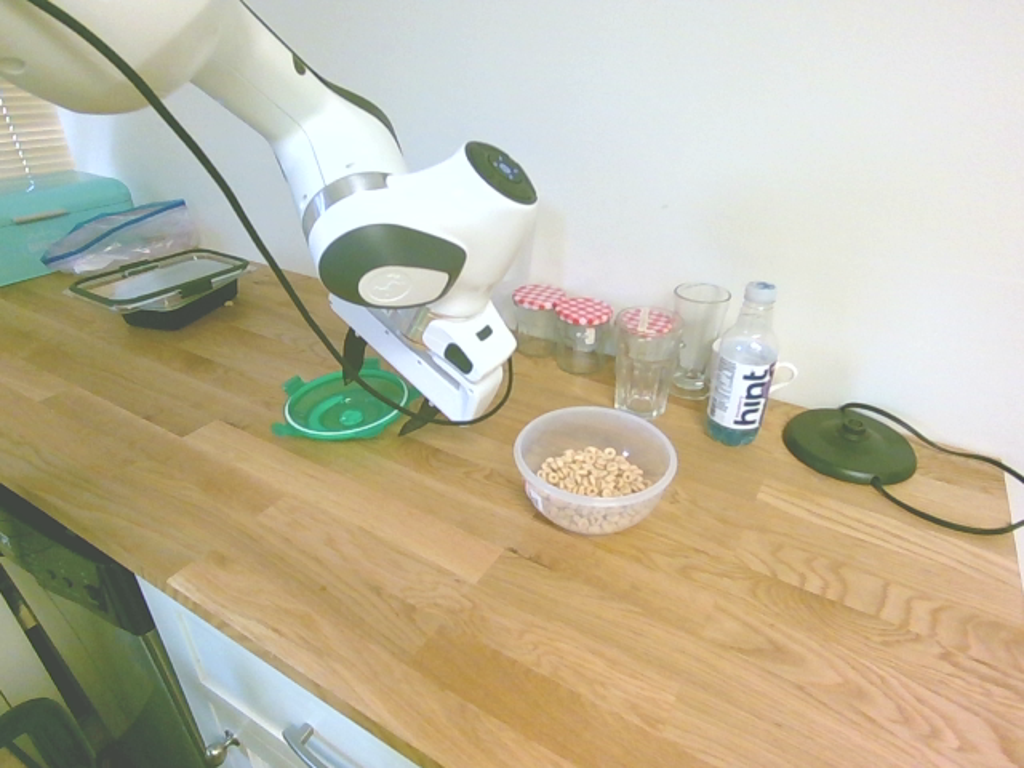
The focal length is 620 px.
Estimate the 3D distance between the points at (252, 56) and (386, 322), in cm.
26.7
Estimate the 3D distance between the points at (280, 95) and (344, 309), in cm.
24.0
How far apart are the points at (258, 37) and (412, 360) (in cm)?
30.5
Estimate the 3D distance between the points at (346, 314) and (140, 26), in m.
0.388
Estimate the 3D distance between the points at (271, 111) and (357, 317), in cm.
22.9
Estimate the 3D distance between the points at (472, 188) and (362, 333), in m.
0.247
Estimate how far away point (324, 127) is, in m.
0.467
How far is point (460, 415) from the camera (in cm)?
61.7
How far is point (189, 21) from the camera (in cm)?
27.7
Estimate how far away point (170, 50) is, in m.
0.277
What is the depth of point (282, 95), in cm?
43.4
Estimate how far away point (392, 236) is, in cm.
43.2
